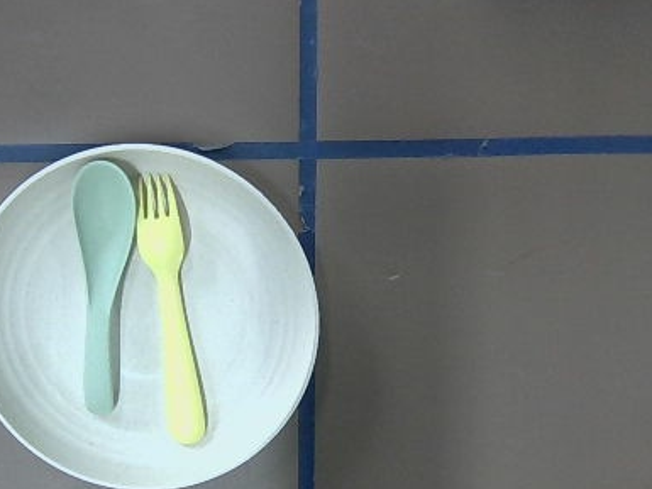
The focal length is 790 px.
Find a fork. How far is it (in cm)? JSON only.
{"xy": [171, 329], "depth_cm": 45.5}
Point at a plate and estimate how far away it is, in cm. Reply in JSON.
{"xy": [26, 313], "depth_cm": 45.4}
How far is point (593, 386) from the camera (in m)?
0.483
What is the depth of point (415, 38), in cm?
43.0
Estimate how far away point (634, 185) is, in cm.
45.3
